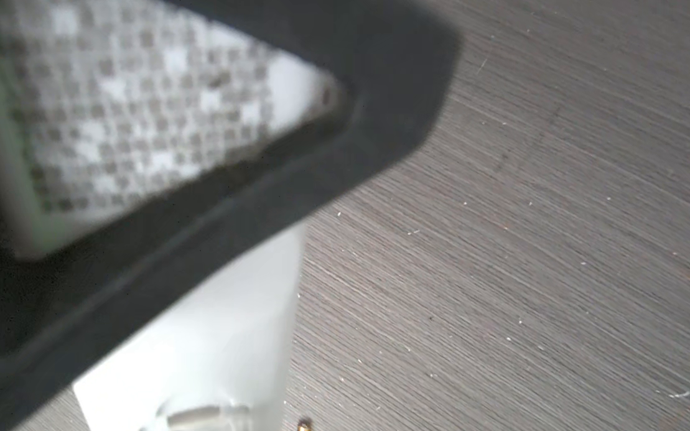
measured depth of pixel 611,55 (metres)	0.387
pixel 396,415 distance from viewpoint (metres)	0.337
pixel 629,15 z-depth (metres)	0.392
pixel 427,389 camera depth (metres)	0.341
